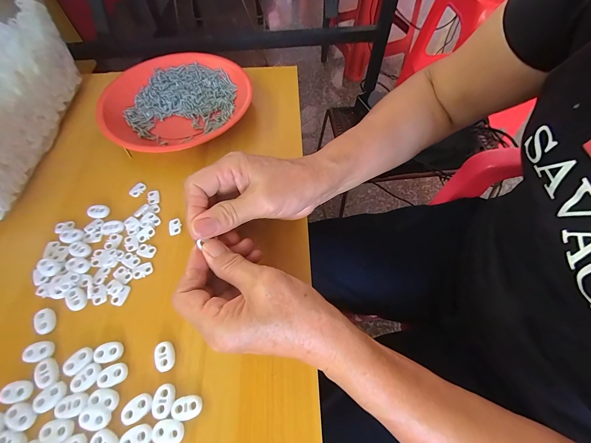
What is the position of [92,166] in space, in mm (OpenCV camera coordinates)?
(-242, -66, 325)

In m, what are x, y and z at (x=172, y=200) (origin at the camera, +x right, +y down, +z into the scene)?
(-0.140, -0.023, 0.311)

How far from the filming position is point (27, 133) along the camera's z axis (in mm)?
306

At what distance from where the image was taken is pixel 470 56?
272mm

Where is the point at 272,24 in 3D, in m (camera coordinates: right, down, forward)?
(-0.138, -1.166, 1.608)

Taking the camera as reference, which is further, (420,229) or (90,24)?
(90,24)

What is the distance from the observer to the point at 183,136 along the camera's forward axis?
35.4 cm

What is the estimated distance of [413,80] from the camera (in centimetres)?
33.1

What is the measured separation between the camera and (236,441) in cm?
20.1

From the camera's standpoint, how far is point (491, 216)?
1.126ft

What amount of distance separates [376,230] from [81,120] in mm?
449

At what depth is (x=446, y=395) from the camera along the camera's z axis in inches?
7.64

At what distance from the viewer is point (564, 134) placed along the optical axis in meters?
0.20

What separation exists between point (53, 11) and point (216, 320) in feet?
3.55

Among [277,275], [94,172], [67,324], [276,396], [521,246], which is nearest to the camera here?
[277,275]

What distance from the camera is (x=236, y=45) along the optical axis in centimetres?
59.7

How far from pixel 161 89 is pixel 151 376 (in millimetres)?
364

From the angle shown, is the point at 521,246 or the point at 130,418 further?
the point at 521,246

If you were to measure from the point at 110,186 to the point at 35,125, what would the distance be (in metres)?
0.12

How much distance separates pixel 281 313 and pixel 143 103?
14.25 inches

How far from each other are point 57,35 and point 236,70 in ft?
0.76

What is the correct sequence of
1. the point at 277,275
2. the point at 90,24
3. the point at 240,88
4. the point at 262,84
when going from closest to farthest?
the point at 277,275
the point at 240,88
the point at 262,84
the point at 90,24

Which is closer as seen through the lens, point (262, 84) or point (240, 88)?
point (240, 88)
